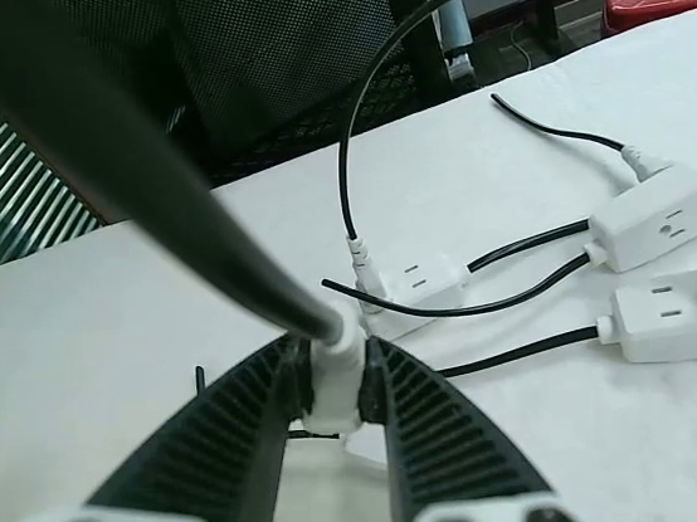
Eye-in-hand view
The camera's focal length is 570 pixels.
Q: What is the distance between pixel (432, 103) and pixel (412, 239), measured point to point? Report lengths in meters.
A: 0.457 m
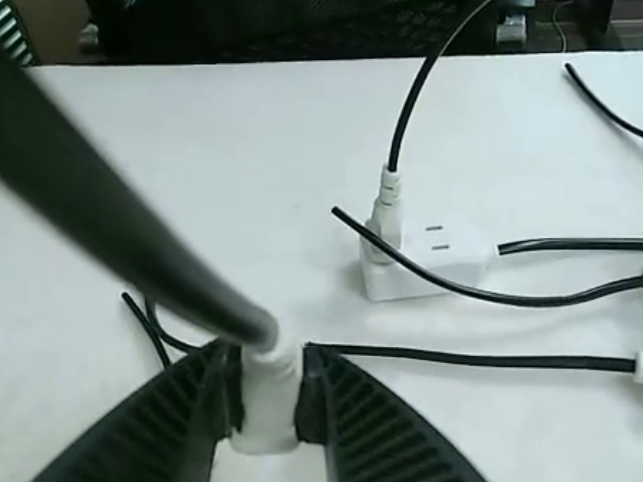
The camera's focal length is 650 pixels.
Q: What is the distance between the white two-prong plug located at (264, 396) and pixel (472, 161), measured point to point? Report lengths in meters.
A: 0.254 m
